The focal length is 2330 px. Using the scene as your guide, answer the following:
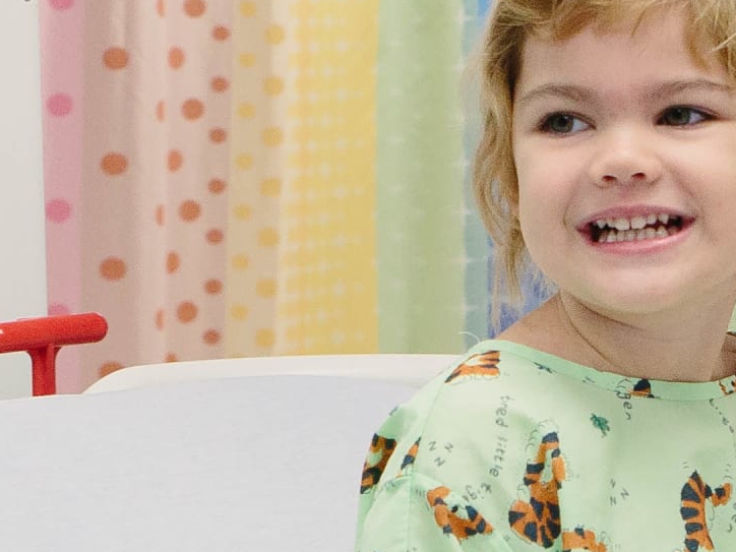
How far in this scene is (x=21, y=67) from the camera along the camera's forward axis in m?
1.71

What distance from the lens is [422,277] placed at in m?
2.88

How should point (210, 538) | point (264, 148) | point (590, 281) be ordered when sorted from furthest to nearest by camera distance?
point (264, 148) > point (210, 538) > point (590, 281)

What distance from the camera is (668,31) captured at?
117 cm

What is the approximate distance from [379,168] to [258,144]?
169 mm

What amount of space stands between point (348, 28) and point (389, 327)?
0.38m

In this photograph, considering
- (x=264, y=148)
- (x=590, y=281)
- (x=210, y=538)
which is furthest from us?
(x=264, y=148)

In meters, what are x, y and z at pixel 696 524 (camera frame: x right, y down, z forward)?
(0.17, 0.13, 1.19)

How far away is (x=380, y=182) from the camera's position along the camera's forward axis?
2831 mm

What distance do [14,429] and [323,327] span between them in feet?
4.02

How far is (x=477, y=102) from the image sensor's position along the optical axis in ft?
4.57

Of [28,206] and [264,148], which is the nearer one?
[28,206]

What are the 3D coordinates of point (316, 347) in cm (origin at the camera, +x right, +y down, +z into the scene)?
(-6, 9, 285)

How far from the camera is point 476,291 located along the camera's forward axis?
291cm

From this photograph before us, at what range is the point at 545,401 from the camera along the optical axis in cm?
116

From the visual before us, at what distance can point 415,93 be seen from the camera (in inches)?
111

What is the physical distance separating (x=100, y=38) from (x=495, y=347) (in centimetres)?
150

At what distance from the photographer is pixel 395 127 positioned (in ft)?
9.27

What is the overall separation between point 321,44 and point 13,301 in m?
1.06

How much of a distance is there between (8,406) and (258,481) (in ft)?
0.63

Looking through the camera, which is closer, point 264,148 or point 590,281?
point 590,281

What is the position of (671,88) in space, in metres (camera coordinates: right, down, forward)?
(0.15, -0.09, 1.17)
